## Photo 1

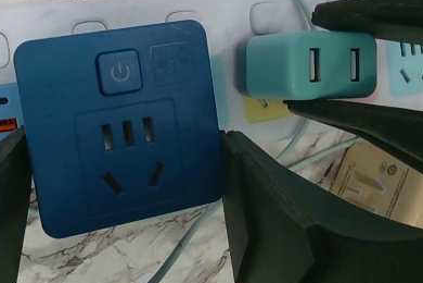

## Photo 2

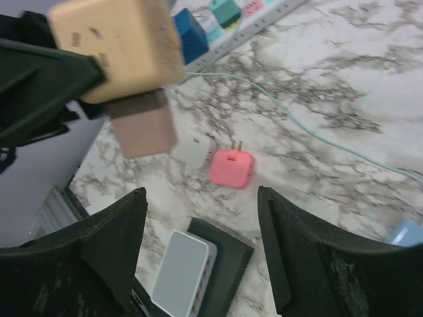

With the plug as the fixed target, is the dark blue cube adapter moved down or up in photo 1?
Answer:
up
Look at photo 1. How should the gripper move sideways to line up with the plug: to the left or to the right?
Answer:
right
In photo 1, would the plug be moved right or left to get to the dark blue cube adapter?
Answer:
left
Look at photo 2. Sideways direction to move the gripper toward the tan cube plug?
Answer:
left
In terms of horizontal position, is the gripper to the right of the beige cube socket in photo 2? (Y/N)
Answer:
Y
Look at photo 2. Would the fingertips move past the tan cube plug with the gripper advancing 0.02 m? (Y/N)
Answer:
N
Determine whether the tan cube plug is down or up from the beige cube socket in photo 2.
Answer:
down
